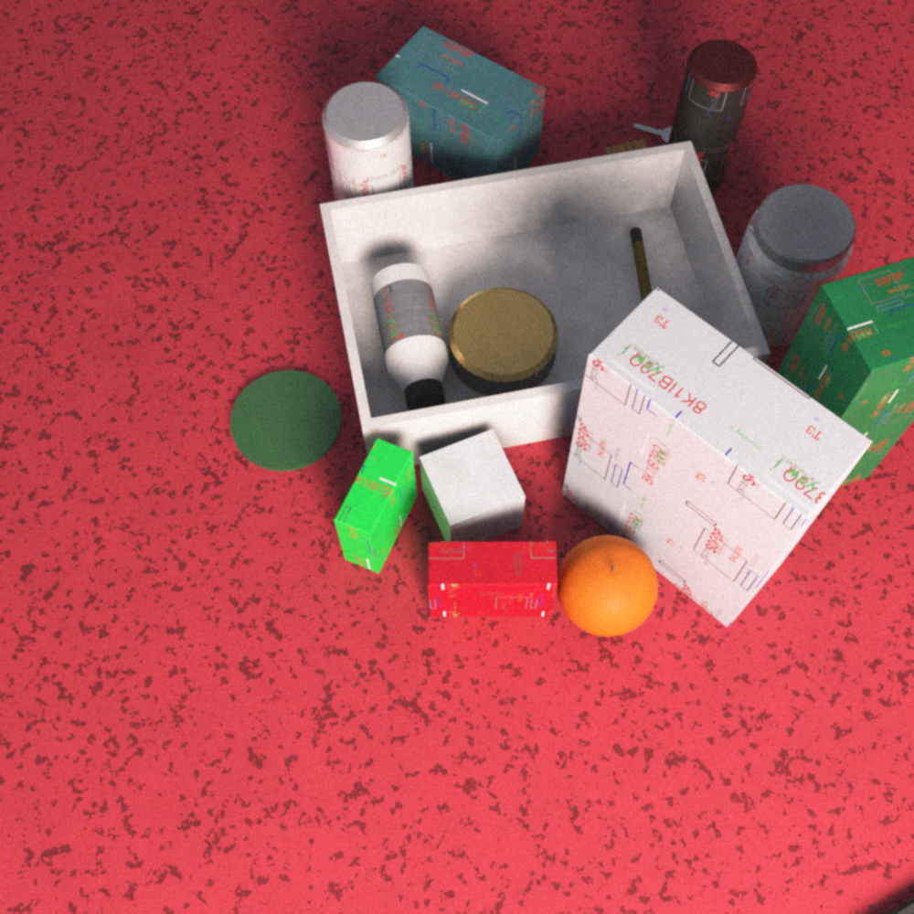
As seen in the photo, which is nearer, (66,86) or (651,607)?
(651,607)

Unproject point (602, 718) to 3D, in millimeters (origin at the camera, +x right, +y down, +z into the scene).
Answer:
(101, 181, 780)

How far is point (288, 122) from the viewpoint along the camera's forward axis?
39.65 inches

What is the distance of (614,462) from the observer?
74.5 centimetres

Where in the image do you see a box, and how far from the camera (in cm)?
(464, 108), 91.3 cm

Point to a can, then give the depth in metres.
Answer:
[502,341], 0.865 metres

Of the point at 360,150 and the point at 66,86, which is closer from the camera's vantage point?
the point at 360,150

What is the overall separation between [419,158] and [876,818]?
636 millimetres

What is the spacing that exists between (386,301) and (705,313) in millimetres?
260

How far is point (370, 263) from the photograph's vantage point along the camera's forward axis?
36.95 inches

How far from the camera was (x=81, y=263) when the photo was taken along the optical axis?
945mm

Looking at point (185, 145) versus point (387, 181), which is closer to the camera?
point (387, 181)

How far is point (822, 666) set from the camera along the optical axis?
0.794m

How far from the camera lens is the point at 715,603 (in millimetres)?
791

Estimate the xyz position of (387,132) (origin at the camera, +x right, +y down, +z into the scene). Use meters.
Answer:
(-0.053, -0.244, 0.846)

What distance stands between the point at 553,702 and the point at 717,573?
0.478ft

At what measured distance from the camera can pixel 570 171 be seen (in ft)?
2.924

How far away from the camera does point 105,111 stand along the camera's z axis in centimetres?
101.4

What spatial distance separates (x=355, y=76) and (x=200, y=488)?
1.387 feet
